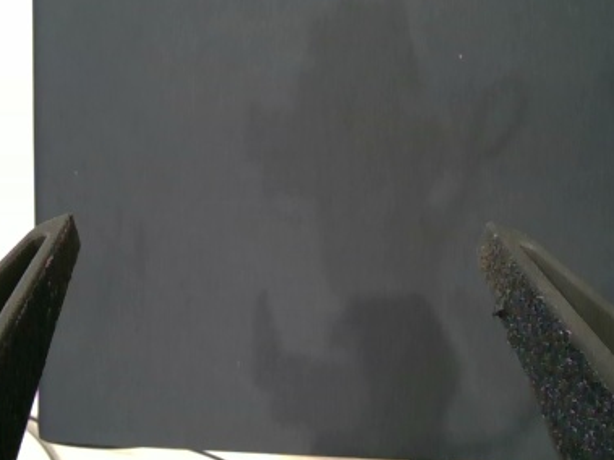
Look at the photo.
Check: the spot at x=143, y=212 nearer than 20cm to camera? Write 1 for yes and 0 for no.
0
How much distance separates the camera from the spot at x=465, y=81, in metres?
Approximately 0.352m
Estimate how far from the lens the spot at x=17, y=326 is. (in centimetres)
Approximately 8.5cm
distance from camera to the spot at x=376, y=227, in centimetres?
Approximately 35.2cm
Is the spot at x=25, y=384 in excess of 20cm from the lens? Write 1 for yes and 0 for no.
0
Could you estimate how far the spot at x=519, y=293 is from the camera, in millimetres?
Approximately 115mm
